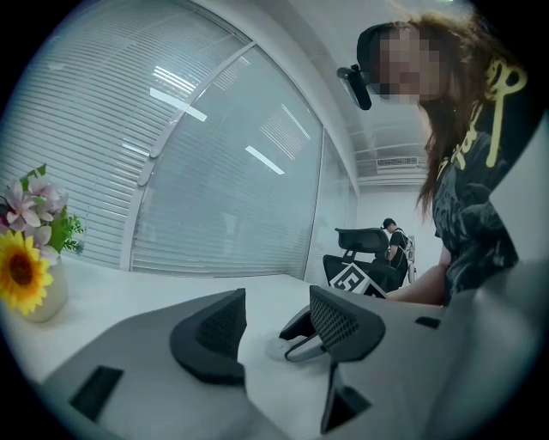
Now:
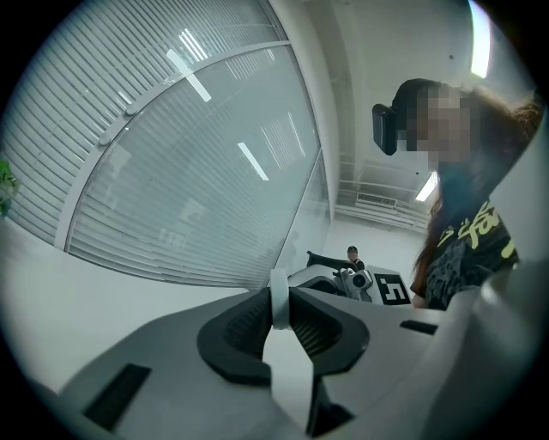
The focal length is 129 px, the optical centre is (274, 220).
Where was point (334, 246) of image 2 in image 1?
[367, 221]
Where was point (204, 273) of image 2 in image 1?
[247, 267]
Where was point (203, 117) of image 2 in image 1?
[210, 138]
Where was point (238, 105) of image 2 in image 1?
[234, 117]
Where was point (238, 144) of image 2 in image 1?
[246, 149]
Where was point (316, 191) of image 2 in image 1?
[333, 169]
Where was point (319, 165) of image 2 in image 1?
[328, 143]
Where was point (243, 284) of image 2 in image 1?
[283, 271]
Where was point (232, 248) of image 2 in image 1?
[267, 241]
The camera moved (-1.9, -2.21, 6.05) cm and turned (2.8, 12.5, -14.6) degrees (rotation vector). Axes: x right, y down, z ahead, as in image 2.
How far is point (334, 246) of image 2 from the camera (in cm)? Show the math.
Match in image 1: (367, 221)
Lens distortion: too large to triangulate
Estimated depth ≈ 299.1 cm
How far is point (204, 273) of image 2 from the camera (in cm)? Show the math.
Match in image 1: (247, 267)
Lens distortion: too large to triangulate
Estimated depth ≈ 49.9 cm
